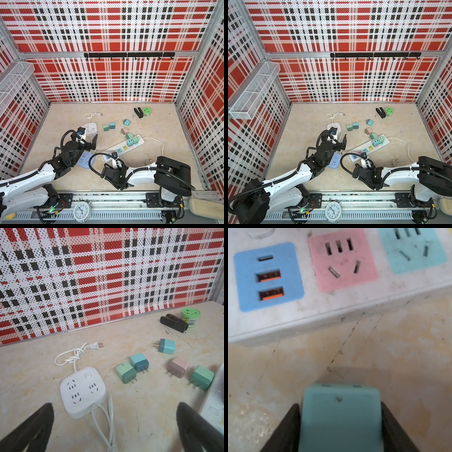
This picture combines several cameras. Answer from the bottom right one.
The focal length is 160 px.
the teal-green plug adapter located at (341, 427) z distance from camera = 2.9 inches
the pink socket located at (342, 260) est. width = 1.3 inches
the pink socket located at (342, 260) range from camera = 3.5 inches
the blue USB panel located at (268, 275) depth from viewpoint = 3.6 inches
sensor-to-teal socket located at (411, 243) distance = 3.6 inches
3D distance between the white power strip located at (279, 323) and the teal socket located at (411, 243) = 3.4 inches
